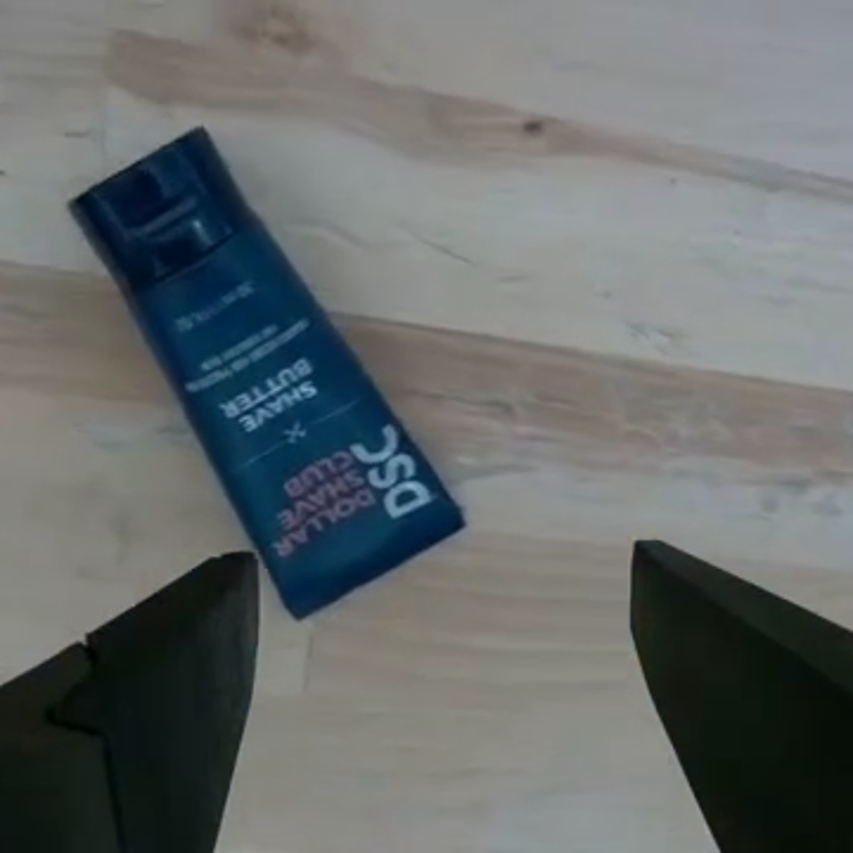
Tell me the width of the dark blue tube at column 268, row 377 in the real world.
Something like 0.034 metres.
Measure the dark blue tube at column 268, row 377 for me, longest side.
0.103 metres or so.
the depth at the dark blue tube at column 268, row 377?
0.150 metres, roughly.
